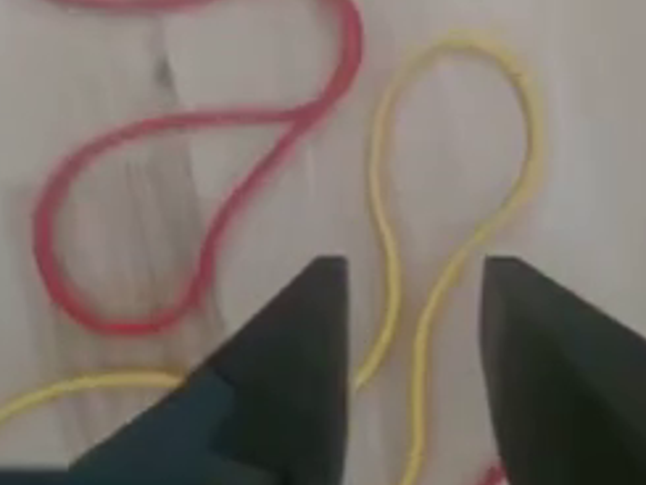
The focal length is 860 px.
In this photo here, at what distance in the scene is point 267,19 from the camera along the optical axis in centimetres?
15.3

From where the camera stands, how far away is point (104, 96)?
0.153 meters

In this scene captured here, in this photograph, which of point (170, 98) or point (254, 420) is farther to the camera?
point (170, 98)

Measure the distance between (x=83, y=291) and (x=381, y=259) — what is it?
0.053m

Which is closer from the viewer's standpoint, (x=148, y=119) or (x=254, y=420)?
(x=254, y=420)

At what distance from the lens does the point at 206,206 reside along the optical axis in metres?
0.153

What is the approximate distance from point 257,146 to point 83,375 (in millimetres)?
51

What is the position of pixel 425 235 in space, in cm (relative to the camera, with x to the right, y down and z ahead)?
(1.8, -0.2, 15.4)

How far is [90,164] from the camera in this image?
153mm

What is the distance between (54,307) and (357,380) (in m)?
0.055

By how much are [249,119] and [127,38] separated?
0.026 m

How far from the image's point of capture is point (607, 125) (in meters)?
0.155

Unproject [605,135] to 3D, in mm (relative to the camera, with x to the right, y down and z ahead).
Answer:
(51, -20, 155)

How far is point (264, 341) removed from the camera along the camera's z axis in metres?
0.082

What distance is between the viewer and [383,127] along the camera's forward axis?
154 millimetres

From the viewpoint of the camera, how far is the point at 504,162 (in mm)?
154
